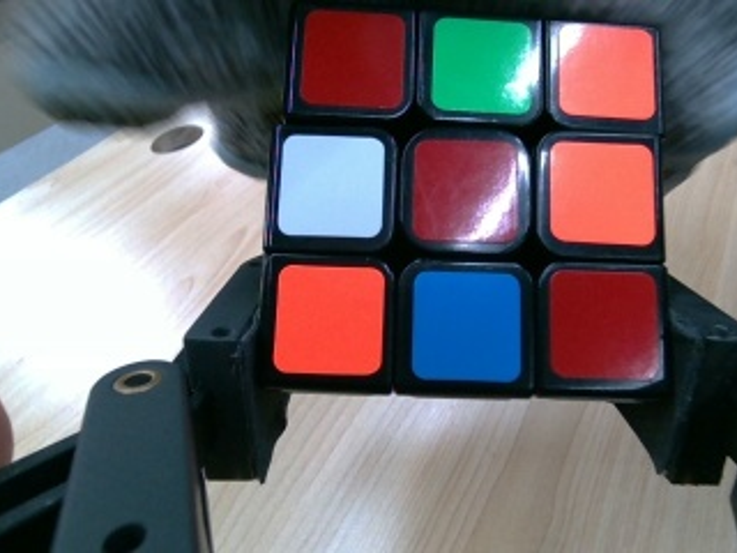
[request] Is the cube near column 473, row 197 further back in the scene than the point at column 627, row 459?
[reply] No.
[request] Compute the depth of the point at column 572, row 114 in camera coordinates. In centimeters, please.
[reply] 7.9 cm.
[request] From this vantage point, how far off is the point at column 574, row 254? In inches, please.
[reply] 3.0 in.
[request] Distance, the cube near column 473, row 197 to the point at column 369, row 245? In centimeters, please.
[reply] 1.8 cm.
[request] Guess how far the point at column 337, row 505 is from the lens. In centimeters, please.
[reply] 19.4 cm.
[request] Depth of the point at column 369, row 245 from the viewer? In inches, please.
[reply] 3.1 in.
